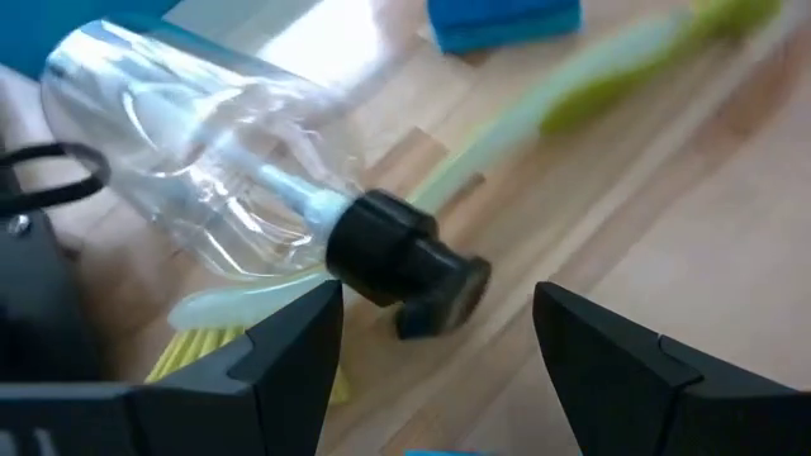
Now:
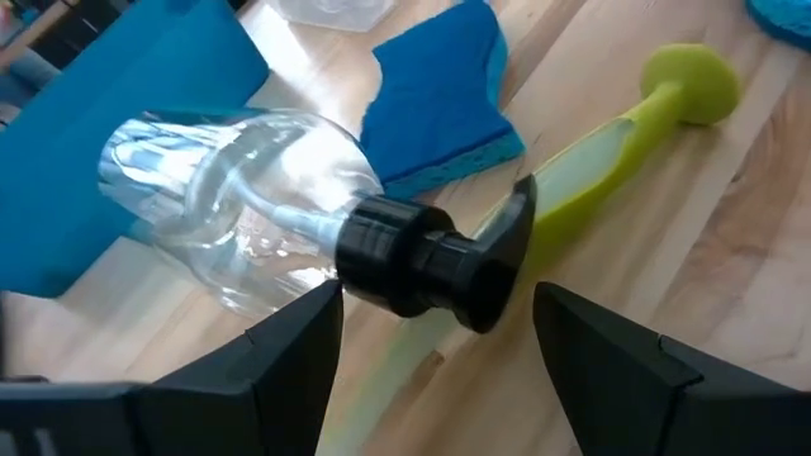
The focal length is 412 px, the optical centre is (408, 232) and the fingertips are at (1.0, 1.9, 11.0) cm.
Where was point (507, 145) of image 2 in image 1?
[567, 19]
